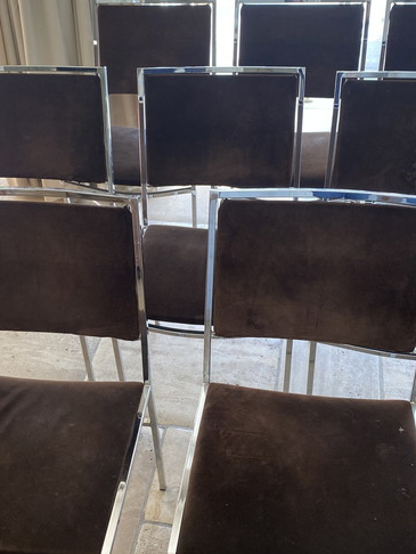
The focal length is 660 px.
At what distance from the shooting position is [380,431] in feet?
4.22

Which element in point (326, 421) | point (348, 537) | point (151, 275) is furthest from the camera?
point (151, 275)

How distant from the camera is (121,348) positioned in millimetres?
2133

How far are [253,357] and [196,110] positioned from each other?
772 millimetres

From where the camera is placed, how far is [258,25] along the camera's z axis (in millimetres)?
2335

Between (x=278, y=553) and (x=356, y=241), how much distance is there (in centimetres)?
59

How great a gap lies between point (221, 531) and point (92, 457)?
0.29 metres

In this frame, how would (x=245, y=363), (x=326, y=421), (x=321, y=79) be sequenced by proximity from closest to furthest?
(x=326, y=421), (x=245, y=363), (x=321, y=79)

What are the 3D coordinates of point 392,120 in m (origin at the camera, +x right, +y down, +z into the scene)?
(0.48, -0.40, 1.74)

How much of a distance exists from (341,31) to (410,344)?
4.61 feet

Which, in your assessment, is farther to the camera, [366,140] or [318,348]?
[318,348]

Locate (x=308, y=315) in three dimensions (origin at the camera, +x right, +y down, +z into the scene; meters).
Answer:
(0.20, 0.08, 1.36)

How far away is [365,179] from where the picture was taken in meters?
1.82

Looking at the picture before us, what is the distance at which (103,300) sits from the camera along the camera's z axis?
135cm

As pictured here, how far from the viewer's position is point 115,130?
247 cm

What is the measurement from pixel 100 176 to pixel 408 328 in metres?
1.07

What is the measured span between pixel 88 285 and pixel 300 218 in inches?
17.6

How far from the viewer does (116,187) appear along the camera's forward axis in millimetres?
2279

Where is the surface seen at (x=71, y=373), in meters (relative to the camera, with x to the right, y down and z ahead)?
(-0.42, 0.30, 2.02)

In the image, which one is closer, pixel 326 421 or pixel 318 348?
pixel 326 421

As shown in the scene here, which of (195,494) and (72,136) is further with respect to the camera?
(72,136)

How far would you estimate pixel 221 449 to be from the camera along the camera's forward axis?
49.1 inches

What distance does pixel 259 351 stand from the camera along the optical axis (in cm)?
209
